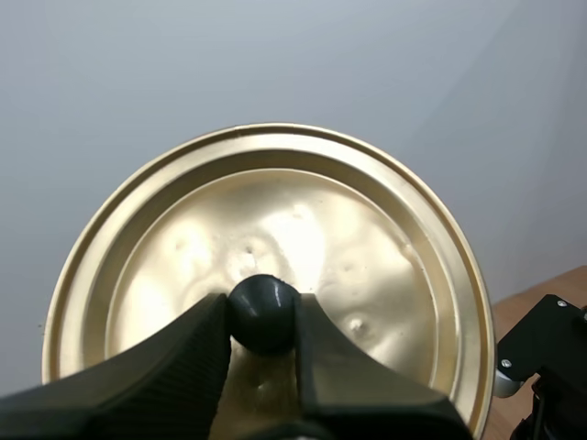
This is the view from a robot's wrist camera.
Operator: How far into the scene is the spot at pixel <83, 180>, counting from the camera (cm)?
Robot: Somewhere near 37.6 cm.
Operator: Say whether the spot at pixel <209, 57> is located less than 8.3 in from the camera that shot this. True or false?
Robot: False
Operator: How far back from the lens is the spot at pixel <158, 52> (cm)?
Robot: The depth is 35.5 cm.
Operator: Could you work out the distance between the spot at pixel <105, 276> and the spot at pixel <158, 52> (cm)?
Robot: Around 28.7 cm, point to point.
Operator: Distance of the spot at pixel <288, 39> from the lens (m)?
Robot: Close to 0.394 m.
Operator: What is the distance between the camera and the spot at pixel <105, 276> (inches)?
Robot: 5.9 in or so.
